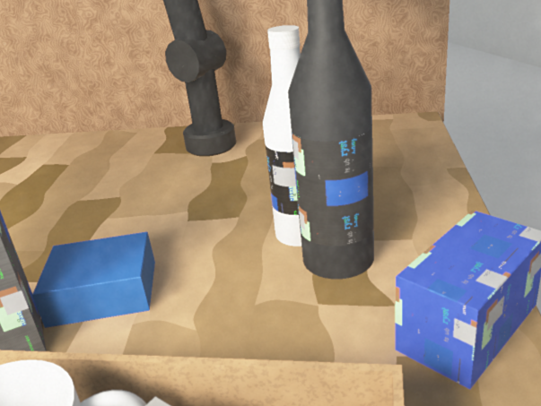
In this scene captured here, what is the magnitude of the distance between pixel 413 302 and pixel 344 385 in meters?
0.099

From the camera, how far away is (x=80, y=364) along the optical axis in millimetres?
381

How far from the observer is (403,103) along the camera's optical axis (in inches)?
36.56

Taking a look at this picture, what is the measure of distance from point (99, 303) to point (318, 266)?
0.701ft

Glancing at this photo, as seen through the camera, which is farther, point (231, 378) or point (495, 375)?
point (495, 375)

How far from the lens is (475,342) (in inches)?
15.27

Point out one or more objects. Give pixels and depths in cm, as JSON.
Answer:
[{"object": "box", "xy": [468, 295], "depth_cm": 38.8}, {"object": "bottle", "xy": [331, 133], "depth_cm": 47.2}]

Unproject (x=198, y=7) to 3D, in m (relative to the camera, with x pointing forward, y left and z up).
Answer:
(0.785, 0.103, 0.281)

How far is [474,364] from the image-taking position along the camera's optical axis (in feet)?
1.312

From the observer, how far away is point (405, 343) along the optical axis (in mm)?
441

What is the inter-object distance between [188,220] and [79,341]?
0.216m

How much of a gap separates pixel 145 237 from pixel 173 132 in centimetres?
42.1

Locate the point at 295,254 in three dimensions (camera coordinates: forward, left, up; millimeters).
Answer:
(595, -28, -56)

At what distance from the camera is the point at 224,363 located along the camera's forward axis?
36.0 centimetres

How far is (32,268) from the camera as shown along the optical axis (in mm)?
626

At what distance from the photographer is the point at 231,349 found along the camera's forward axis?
477mm
